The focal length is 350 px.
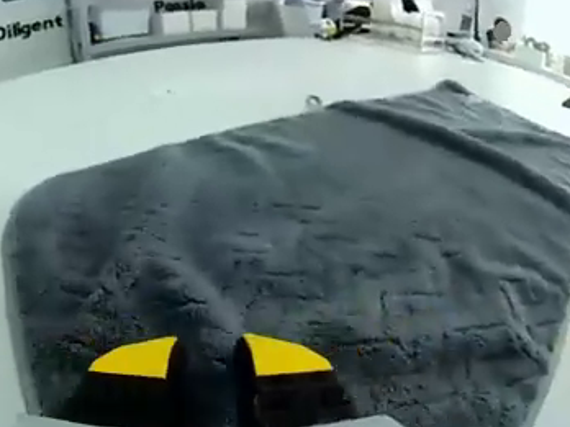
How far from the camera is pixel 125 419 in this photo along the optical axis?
2.54 inches

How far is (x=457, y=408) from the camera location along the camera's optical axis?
0.11 m

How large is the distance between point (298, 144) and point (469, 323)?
213 millimetres

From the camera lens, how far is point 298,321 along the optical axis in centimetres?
14.4

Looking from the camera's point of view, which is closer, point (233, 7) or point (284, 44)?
point (284, 44)

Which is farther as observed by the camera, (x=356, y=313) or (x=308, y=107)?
(x=308, y=107)

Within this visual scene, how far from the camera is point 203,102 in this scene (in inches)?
17.02

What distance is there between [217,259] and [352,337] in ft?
0.26

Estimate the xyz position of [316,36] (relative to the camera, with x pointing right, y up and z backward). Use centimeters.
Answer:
(17.0, 76.0, -138.1)

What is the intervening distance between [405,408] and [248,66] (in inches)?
26.93

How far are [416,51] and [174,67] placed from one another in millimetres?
919

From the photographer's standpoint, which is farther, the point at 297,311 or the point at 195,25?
the point at 195,25

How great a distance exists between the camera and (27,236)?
0.17 m

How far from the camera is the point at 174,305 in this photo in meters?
0.14

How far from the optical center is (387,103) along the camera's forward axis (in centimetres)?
44.5

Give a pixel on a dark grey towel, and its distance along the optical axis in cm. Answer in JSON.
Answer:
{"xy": [364, 205], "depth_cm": 22.8}

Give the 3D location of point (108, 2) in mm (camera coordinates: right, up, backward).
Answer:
(-1263, 1614, -2026)

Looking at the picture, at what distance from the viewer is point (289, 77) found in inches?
23.14
